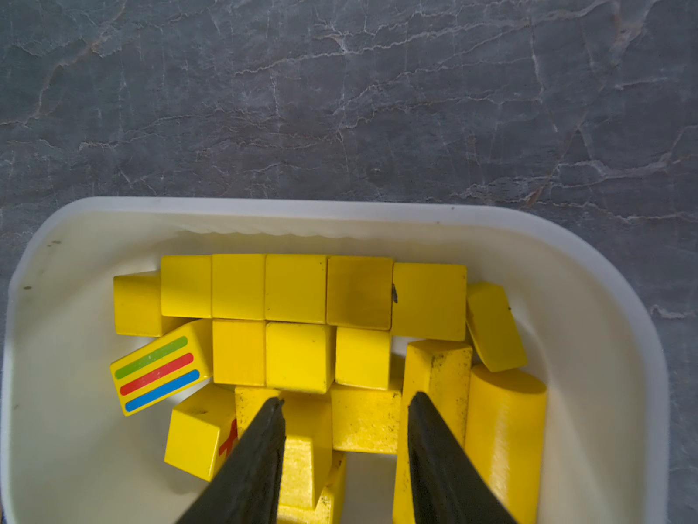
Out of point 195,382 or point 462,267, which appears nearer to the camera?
point 462,267

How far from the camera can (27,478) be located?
0.138m

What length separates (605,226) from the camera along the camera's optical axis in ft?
0.467

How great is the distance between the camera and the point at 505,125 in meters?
0.151

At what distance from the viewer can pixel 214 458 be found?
0.492 feet

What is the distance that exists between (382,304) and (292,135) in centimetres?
10.9

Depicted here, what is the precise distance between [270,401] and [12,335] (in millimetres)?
144

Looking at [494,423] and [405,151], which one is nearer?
[494,423]

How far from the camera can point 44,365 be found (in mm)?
148

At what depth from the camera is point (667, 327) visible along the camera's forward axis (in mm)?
139

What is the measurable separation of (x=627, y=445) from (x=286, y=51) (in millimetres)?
226

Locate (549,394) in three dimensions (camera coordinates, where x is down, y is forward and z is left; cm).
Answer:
(5.1, 12.6, -8.3)

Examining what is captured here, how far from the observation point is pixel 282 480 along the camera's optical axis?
135 millimetres

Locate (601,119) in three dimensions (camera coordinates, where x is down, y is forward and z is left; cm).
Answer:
(-6.5, 14.3, -12.3)

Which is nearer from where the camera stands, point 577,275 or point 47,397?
point 577,275

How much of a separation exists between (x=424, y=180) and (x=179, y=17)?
0.192 m

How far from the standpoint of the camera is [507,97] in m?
0.151
